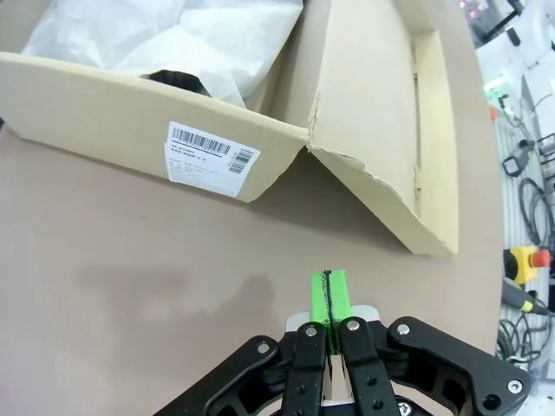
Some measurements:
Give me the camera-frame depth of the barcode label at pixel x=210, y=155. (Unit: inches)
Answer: 6.6 inches or so.
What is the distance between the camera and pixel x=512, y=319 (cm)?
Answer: Around 51.2 centimeters.
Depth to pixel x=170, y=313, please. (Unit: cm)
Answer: It's about 21.4 centimeters away.
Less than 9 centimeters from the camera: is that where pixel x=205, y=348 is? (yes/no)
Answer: No.
